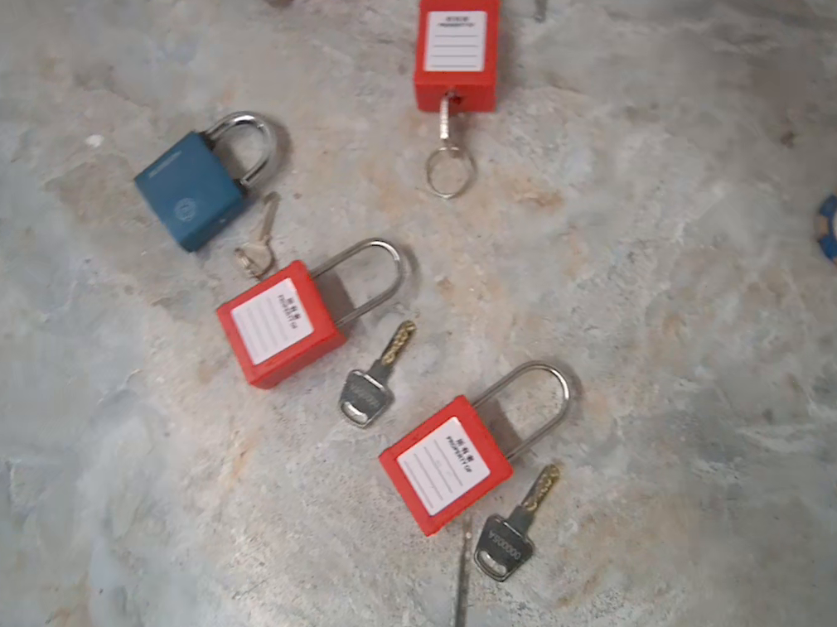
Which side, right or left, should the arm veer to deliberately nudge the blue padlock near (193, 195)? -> Left
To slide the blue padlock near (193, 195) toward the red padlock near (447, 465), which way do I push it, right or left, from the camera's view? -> Right
